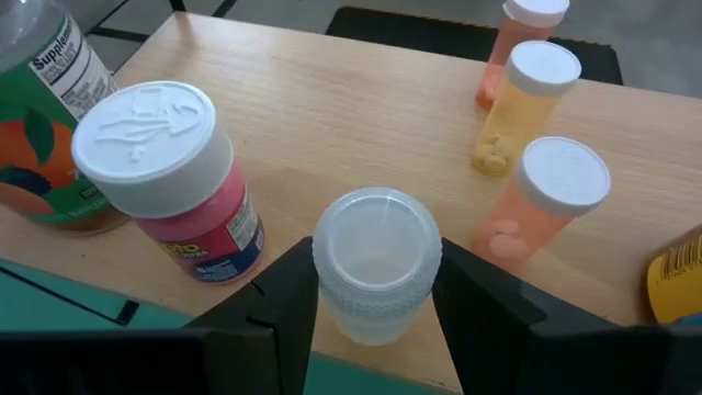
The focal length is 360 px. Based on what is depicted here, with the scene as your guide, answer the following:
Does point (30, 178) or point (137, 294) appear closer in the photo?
point (30, 178)

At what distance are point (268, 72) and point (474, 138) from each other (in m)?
0.13

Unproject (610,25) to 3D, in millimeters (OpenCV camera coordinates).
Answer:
(1445, -941, 1952)

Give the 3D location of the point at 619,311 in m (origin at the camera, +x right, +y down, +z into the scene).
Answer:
(0.109, 0.047, 0.142)

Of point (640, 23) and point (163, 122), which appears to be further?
point (640, 23)

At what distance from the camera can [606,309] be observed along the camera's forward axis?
0.14 meters

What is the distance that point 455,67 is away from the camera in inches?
8.94

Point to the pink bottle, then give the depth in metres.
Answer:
(165, 175), 0.091 metres

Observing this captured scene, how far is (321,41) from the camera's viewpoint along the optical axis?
9.53 inches

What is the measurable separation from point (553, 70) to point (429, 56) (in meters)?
0.11

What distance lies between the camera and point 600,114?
0.673 feet

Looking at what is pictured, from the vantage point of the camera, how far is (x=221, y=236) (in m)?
0.12

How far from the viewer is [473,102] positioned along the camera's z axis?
0.690 feet

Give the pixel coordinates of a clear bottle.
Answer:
(376, 263)

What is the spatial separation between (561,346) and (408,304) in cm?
3.8

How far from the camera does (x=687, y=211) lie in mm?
171

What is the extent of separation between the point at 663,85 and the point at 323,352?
224.9 centimetres

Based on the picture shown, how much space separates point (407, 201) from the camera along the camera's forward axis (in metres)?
0.09

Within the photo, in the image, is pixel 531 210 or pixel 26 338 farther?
pixel 531 210

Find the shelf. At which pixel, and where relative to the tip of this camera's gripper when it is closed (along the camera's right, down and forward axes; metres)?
(362, 143), offset (-0.003, -0.047, 0.086)
